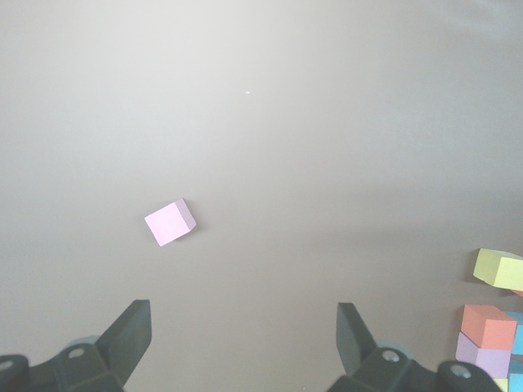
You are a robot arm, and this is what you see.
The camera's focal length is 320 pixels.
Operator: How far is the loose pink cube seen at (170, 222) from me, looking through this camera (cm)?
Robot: 56.2 cm
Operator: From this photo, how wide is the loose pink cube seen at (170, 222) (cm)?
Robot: 7.5 cm
